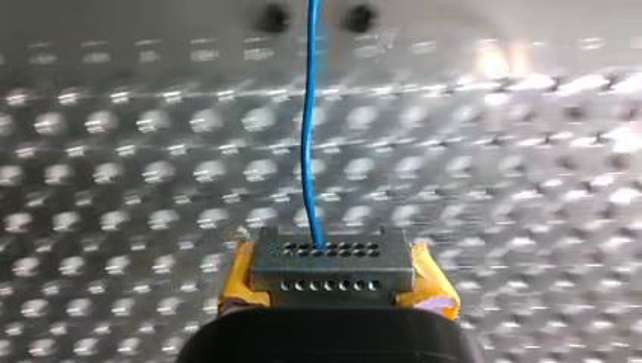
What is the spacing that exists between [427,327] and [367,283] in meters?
0.04

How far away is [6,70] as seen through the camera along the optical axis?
0.555 feet

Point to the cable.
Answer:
(305, 152)

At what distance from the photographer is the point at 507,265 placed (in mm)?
192

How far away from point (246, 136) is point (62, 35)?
74 mm

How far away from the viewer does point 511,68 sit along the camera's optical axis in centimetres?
16.7

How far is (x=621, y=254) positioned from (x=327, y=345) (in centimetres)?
17.0

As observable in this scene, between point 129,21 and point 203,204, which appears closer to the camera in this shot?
point 129,21

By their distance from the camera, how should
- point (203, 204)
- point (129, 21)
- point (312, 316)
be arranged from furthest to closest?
point (203, 204)
point (129, 21)
point (312, 316)

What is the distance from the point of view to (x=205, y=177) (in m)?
0.18

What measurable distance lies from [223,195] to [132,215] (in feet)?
0.13

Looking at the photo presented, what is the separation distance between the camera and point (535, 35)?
0.16m

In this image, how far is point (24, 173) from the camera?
0.18 m

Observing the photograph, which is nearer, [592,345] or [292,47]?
[292,47]

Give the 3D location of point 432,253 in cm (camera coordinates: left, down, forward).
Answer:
(-4.6, 2.5, 19.1)

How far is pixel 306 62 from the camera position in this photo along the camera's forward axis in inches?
6.57

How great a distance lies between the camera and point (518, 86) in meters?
0.17

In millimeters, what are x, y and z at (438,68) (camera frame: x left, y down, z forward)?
(-42, -46, 167)
